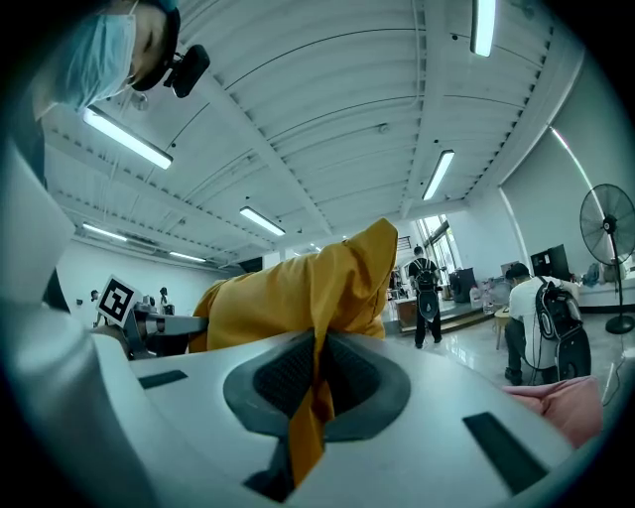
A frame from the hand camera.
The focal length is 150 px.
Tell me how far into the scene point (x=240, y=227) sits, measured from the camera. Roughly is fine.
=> 339 cm.
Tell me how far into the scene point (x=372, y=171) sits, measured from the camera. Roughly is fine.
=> 218 cm.
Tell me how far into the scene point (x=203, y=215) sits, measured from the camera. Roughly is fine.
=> 252 cm.
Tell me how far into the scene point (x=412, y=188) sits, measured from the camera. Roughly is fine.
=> 245 cm.
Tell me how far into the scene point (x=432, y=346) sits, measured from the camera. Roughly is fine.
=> 192 cm.
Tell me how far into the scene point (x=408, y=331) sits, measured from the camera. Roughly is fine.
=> 276 cm.
